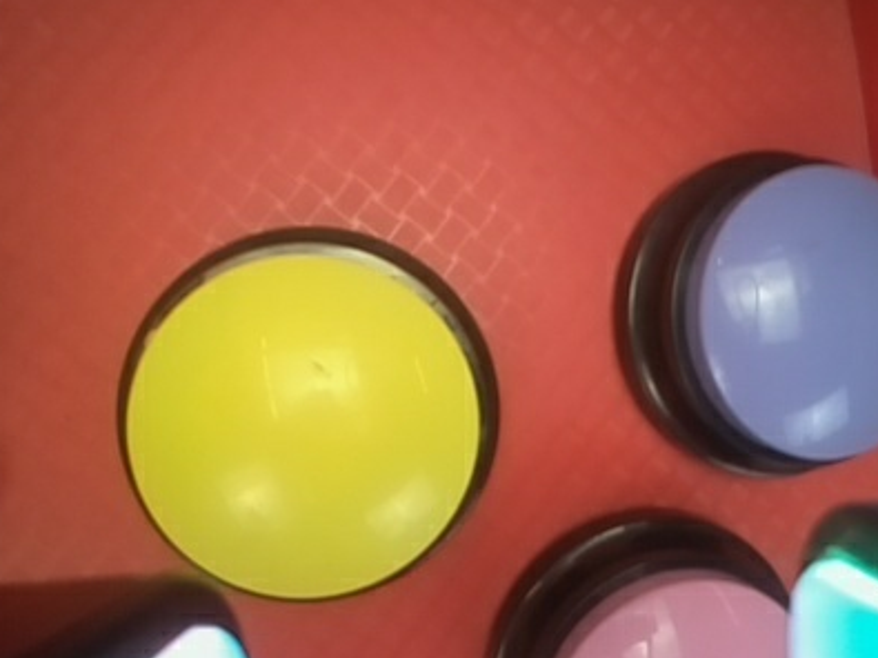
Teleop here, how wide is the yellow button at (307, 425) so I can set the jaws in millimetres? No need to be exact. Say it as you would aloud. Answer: Seventy-two millimetres
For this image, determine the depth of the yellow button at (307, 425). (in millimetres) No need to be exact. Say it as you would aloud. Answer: One hundred forty-three millimetres
